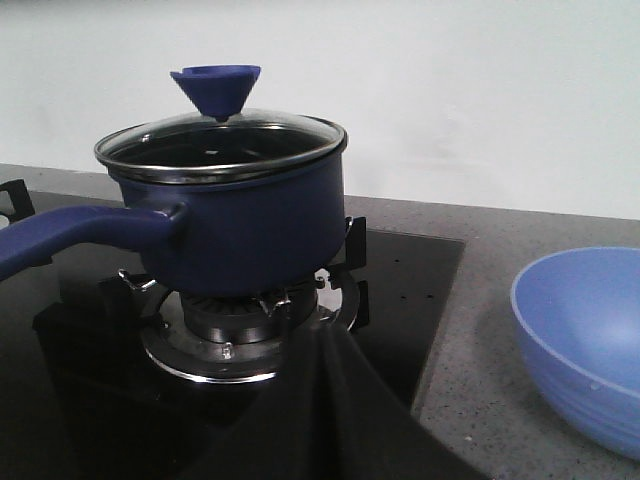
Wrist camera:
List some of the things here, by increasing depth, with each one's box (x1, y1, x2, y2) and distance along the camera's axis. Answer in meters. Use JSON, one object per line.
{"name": "blue pot with lid", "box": [0, 65, 347, 296], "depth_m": 0.288}
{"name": "blue bowl", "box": [511, 247, 640, 460], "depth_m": 0.328}
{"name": "black gas stove", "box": [0, 218, 481, 479], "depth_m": 0.357}

